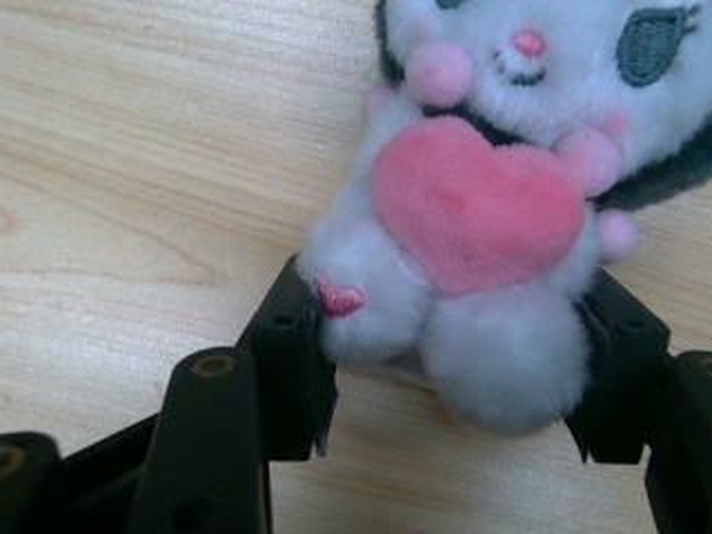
For the surface at 510,279 and the surface at 241,112, whose distance to the camera is larger?
surface at 241,112
How far does the surface at 10,483 lie from the point of view of this shot? Report lengths in centimetres. Roughly is fine.
5
how far behind the surface at 564,99, depth-wise, is the surface at 243,58? Report lengths in centimetres. Roughly is fine.
6
Looking at this photo, what's the depth of the surface at 216,219? Report lengths in centimetres. Roughly is fine.
12
Quick one: depth of the surface at 145,401? Report lengths in centimetres. Roughly is fine.
12
What is the true 3D distance from the surface at 10,483 to the surface at 241,112? Report lengths in centimetres. Roughly is fine.
9
